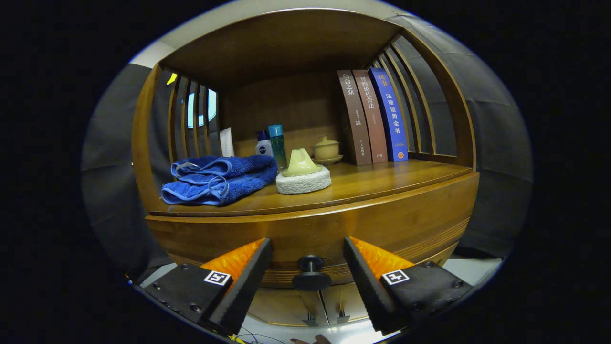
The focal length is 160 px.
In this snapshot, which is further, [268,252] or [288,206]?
[288,206]

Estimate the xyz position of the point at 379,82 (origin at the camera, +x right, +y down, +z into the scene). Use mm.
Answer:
(164, -255, 268)

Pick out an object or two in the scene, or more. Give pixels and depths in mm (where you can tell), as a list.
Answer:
- round knob (310,274)
- drawer (305,230): 132 mm
- folded towel (218,179): 187 mm
- sponge (303,182): 186 mm
- countertop (382,183): 172 mm

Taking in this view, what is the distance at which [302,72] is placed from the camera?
1.364 feet

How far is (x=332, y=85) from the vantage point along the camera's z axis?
438 millimetres

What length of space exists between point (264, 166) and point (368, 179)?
19.0 centimetres

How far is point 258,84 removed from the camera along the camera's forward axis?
0.434 meters

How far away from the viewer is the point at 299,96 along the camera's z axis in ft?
1.467

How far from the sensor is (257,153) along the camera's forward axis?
444mm

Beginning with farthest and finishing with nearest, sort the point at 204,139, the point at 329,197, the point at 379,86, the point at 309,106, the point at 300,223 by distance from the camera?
the point at 309,106, the point at 204,139, the point at 379,86, the point at 329,197, the point at 300,223

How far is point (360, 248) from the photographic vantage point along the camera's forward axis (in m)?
0.111

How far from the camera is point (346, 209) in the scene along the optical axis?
130 millimetres

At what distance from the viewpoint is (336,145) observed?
0.390 meters

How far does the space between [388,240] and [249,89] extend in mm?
603

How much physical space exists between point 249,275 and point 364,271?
0.073 metres

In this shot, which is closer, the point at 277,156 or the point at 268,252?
the point at 268,252

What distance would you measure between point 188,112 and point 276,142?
0.883 ft

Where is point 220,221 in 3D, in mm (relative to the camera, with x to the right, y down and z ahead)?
(-89, 50, 134)
